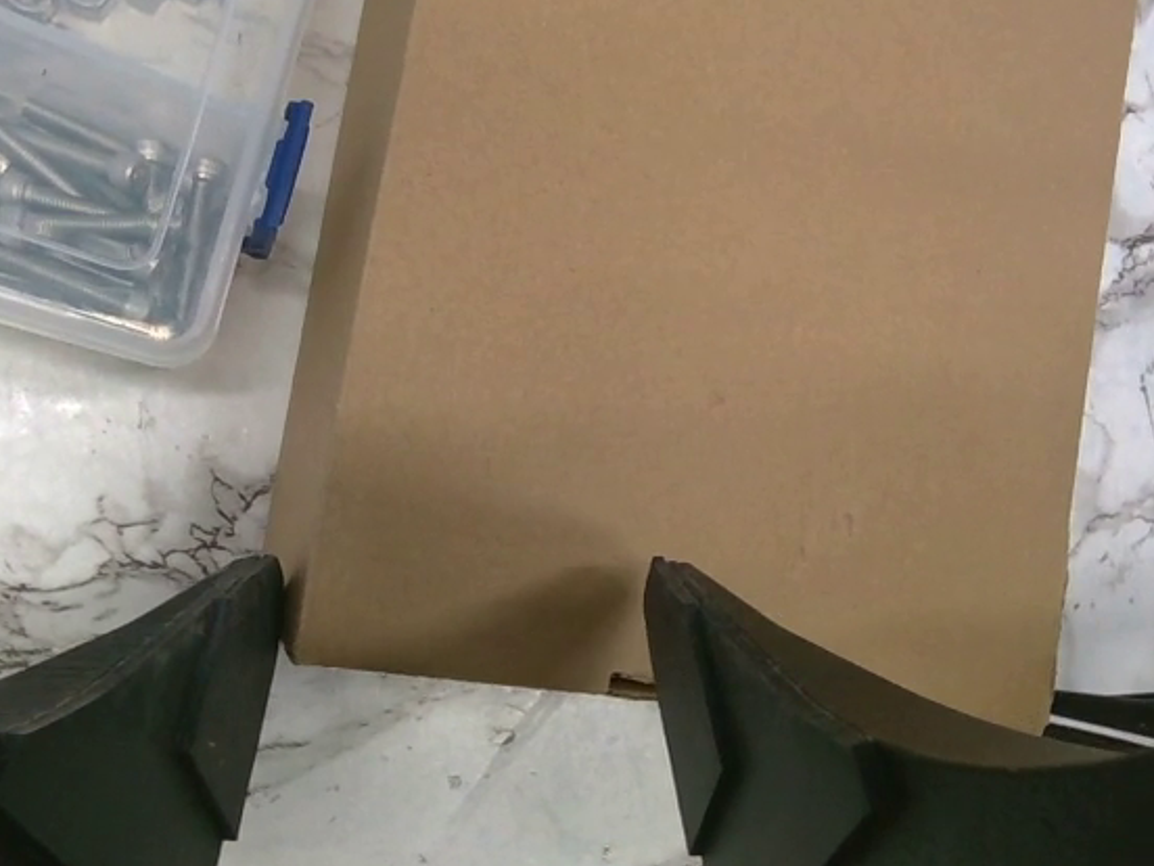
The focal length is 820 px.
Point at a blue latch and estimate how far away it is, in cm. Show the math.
Pixel: (291, 147)
Opposite edges: (255, 258), (305, 100)
Size in the image = √((305 - 255)² + (258 - 100)²) = 166 px
Physical size ≈ 3.2 cm
Depth = focal length × physical size / size in the image = 820 × 3.2 / 166 = 15.8 cm
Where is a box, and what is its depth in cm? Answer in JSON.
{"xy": [49, 137], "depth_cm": 17.1}
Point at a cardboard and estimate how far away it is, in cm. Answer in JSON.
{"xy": [709, 262], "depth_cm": 16.4}
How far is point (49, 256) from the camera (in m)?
0.170
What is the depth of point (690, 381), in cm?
16.3
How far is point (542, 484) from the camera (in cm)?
15.2
